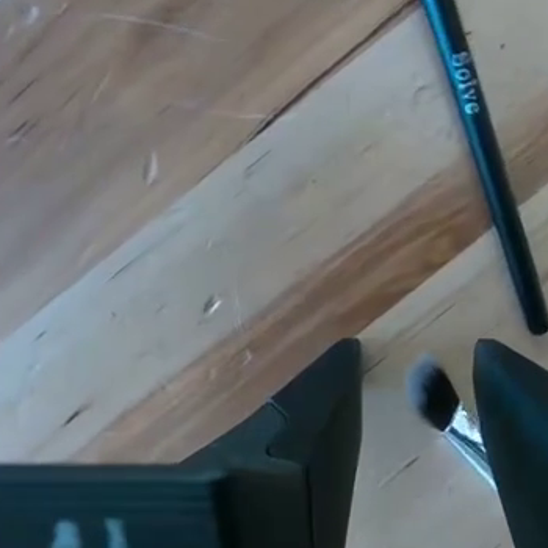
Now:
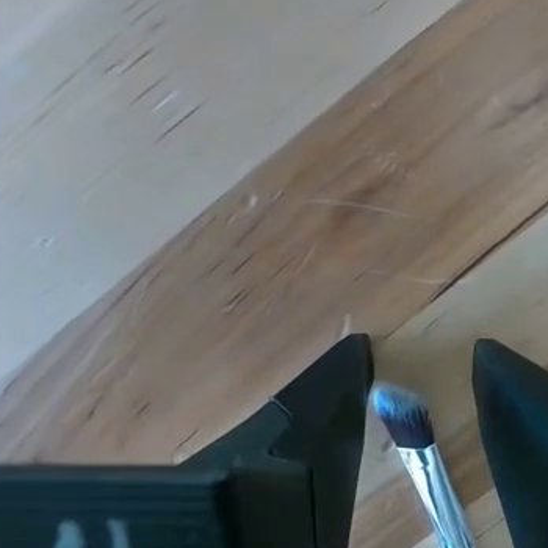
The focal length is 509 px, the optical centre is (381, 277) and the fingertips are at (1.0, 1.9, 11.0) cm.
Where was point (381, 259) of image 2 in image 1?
[190, 89]
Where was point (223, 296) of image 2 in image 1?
[5, 125]
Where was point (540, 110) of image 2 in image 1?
out of view
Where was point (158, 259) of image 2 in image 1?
out of view
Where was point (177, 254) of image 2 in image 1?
out of view
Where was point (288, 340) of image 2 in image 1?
[85, 181]
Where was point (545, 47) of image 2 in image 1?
out of view
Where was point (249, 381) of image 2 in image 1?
[48, 224]
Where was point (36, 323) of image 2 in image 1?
out of view
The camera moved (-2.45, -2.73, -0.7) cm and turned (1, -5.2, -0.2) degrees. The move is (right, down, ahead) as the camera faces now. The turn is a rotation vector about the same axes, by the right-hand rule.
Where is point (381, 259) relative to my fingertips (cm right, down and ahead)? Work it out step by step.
In image 1: (190, 89)
Lens distortion: small
With the camera's turn undone = (190, 89) rotated by (-1, 5.2, 0.2) degrees = (243, 104)
Shift in y = 104 − 259 = -155 px
Pixels from centre = 104 − 277 = -173 px
Depth = (focal length × move down − pixels from centre × move ahead) / shift = (509 × (-2.73) − (-173) × (-0.7)) / (-155) = (-1389.57 − 121.1) / (-155) = -1510.67 / (-155) = 9.7 cm
Right of the camera = (x − centre x) × depth / focal length = (381 − 381) × 9.7 / 509 = 0.0 cm
Down from the camera = (y − centre y) × depth / focal length = (259 − 277) × 9.7 / 509 = -0.3 cm
From the fingertips = (right, down, depth) − fingertips = (0.0, -0.3, 9.7) − (1.0, 1.9, 11.0) = (-1.0, -2.2, -1.3) cm
Between the fingers? no
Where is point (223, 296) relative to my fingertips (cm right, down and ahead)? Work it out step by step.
In image 1: (5, 125)
Lens distortion: small
With the camera's turn undone = (5, 125) rotated by (-1, 5.2, 0.2) degrees = (74, 142)
Shift in y = 142 − 296 = -154 px
Pixels from centre = 142 − 277 = -135 px
Depth = (focal length × move down − pixels from centre × move ahead) / shift = (509 × (-2.73) − (-135) × (-0.7)) / (-154) = (-1389.57 − 94.5) / (-154) = -1484.07 / (-154) = 9.6 cm
Right of the camera = (x − centre x) × depth / focal length = (223 − 381) × 9.6 / 509 = -3.0 cm
Down from the camera = (y − centre y) × depth / focal length = (296 − 277) × 9.6 / 509 = 0.4 cm
From the fingertips = (right, down, depth) − fingertips = (-3.0, 0.4, 9.6) − (1.0, 1.9, 11.0) = (-4.0, -1.5, -1.4) cm
Between the fingers? no
